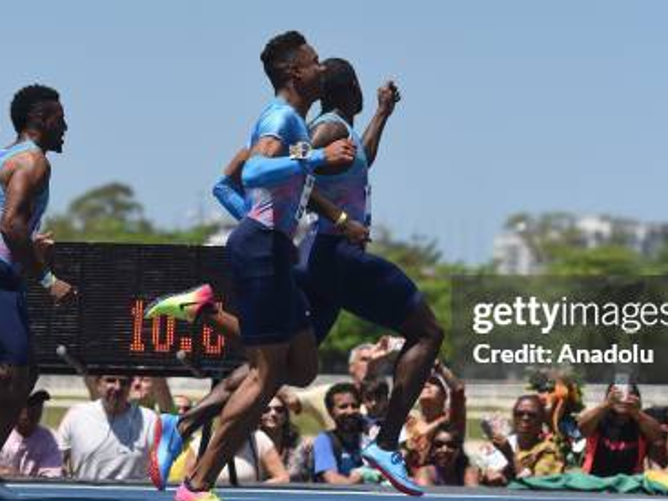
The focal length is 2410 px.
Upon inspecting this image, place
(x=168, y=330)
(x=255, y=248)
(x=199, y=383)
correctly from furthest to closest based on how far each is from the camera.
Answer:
(x=199, y=383)
(x=168, y=330)
(x=255, y=248)

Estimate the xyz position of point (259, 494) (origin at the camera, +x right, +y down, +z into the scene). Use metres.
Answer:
(-0.40, 1.31, 13.00)

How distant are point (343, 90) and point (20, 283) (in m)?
1.94

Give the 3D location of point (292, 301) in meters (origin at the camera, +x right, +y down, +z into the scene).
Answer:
(-0.20, 0.24, 11.40)

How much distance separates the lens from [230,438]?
11.3m

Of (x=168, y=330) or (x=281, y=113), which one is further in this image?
(x=168, y=330)

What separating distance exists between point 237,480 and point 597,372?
273 cm

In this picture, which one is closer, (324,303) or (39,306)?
(324,303)

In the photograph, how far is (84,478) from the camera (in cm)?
1476

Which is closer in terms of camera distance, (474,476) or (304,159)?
(304,159)

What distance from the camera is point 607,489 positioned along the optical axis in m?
13.8

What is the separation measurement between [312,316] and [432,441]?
337 cm

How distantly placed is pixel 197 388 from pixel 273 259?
88.7 feet

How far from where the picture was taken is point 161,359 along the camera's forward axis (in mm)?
14333

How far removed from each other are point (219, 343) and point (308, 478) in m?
1.52

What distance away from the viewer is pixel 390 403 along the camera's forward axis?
12185 millimetres

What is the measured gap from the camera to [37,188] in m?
12.2

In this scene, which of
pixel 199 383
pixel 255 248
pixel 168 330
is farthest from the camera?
pixel 199 383

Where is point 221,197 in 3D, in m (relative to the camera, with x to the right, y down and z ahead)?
(-0.59, -0.27, 12.53)

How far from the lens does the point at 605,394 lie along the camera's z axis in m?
15.2

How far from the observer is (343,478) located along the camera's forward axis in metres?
15.2

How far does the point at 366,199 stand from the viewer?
12.3 m

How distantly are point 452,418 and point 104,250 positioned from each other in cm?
266
